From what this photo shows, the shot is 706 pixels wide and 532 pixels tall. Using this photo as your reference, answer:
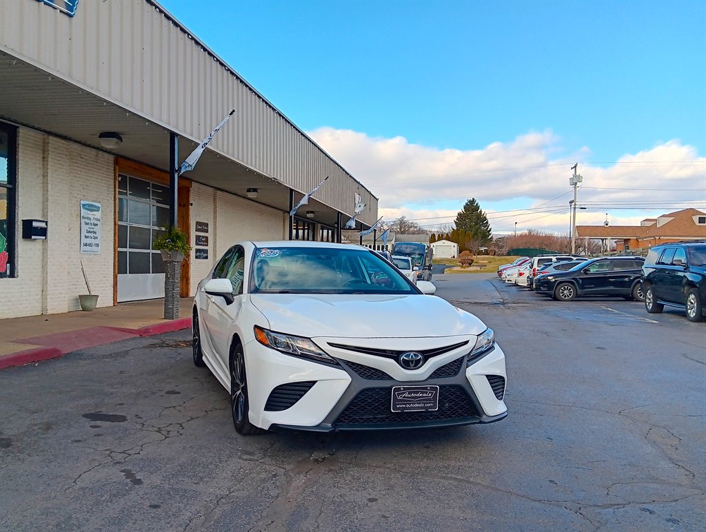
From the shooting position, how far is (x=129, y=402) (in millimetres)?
5367

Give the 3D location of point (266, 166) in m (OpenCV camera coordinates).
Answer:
(-2.43, -2.80, 15.98)

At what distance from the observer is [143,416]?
4.95 metres

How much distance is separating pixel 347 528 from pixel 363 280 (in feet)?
9.20

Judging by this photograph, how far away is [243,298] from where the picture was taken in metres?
4.78

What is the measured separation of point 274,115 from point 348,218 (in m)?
13.9

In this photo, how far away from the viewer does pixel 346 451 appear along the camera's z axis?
4.14 m

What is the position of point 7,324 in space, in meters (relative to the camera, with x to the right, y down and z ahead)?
(-5.81, 0.98, 9.56)

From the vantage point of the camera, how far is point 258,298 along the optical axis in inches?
182

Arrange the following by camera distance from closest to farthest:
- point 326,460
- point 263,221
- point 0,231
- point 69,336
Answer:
point 326,460 < point 69,336 < point 0,231 < point 263,221

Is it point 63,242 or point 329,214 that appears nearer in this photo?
point 63,242

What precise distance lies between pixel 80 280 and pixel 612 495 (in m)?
11.5

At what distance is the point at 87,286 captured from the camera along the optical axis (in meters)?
12.2

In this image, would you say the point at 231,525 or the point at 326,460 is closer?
the point at 231,525

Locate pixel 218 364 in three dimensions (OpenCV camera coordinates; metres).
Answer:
(-1.28, 0.94, 5.41)

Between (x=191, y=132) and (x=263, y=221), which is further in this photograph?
(x=263, y=221)

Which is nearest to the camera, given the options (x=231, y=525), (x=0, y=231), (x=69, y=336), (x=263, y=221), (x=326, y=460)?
(x=231, y=525)

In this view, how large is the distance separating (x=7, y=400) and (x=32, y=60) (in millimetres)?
4507

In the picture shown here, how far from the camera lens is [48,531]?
292cm

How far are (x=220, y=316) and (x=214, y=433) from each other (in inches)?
44.8

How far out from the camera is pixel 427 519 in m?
3.12

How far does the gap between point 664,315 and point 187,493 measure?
14594 millimetres

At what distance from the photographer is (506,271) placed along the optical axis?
1229 inches
